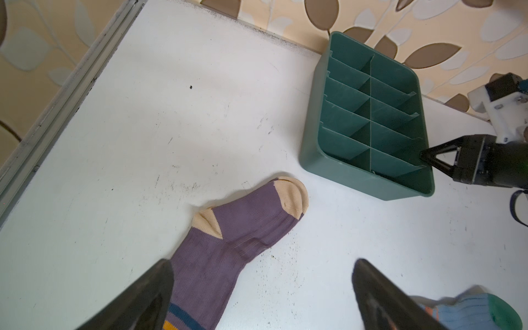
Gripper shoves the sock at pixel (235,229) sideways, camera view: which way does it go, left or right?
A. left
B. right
A
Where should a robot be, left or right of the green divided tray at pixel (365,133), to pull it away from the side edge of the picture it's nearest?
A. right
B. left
B
